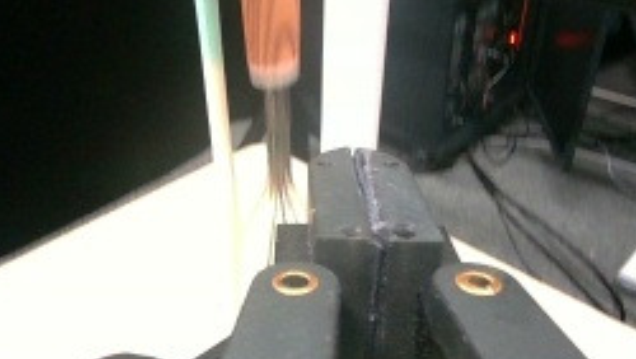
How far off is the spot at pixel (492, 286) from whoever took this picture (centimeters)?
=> Its depth is about 7.1 centimeters.
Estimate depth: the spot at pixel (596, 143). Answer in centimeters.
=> Approximately 196.9 centimeters.
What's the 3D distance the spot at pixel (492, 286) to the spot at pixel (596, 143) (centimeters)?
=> It comes to 213.2 centimeters.
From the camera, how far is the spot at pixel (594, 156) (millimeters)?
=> 1903 millimeters from the camera.
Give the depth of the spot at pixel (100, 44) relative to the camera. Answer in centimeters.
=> Maybe 130.3 centimeters.
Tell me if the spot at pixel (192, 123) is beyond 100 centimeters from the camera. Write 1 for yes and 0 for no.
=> 1
